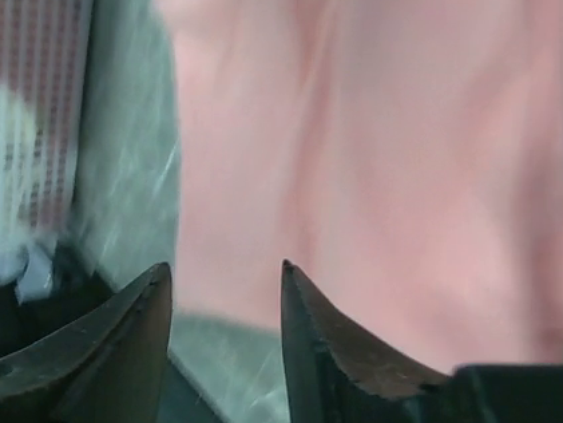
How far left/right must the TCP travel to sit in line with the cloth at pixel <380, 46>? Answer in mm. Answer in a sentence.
It's 66 mm right.

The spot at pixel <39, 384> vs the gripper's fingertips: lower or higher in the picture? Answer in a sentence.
In the picture, the spot at pixel <39, 384> appears lower than the gripper's fingertips.

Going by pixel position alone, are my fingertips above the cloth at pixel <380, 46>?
No.

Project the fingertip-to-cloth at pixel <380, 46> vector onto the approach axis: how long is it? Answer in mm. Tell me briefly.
126 mm or so.

